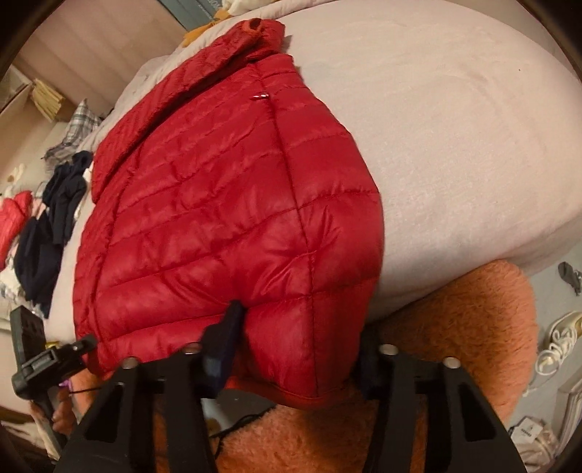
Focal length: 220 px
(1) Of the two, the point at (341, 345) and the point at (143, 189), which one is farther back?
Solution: The point at (143, 189).
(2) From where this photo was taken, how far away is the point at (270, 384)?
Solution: About 0.087 meters.
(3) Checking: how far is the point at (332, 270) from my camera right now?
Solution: About 0.081 meters.
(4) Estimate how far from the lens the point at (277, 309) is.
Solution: About 0.085 meters.
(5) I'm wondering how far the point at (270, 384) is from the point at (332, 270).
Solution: About 0.058 meters.
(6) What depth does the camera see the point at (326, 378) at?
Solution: About 0.077 meters.
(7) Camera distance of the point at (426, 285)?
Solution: About 0.086 meters.
